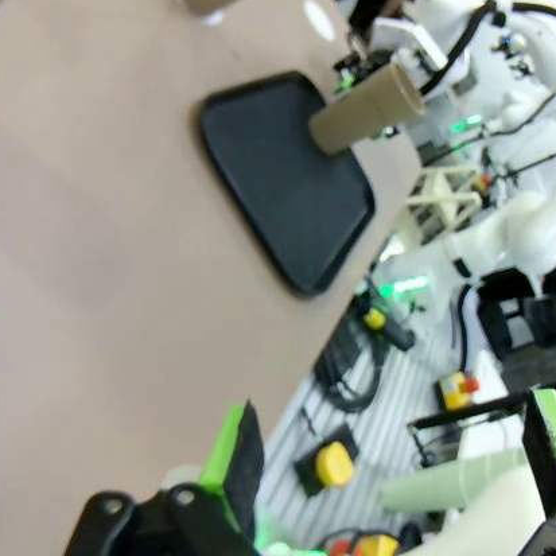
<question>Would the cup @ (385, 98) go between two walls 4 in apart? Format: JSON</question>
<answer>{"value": true}</answer>
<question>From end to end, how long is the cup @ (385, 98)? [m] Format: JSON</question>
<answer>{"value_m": 0.169}</answer>
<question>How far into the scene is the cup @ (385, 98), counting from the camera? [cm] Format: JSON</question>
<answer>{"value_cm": 67.2}</answer>
